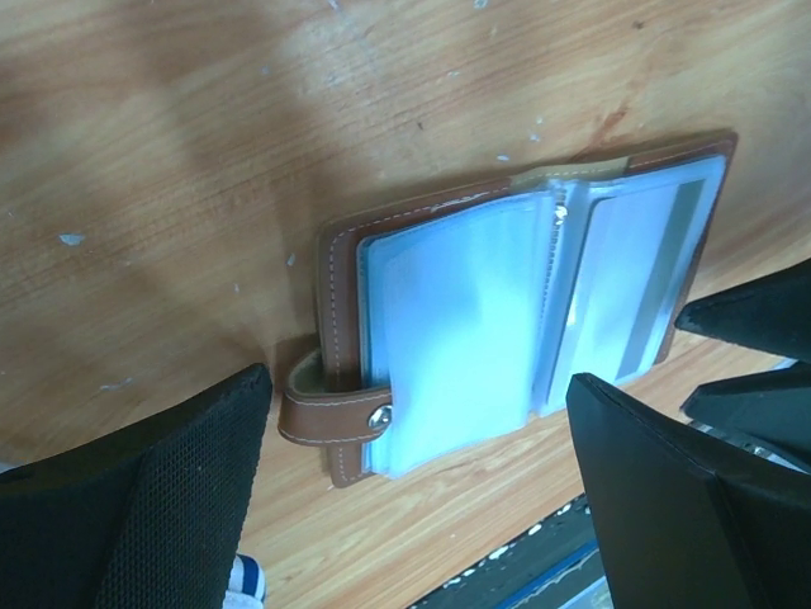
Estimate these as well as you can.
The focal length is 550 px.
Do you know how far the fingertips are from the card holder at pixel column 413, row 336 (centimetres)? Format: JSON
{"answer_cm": 1.3}

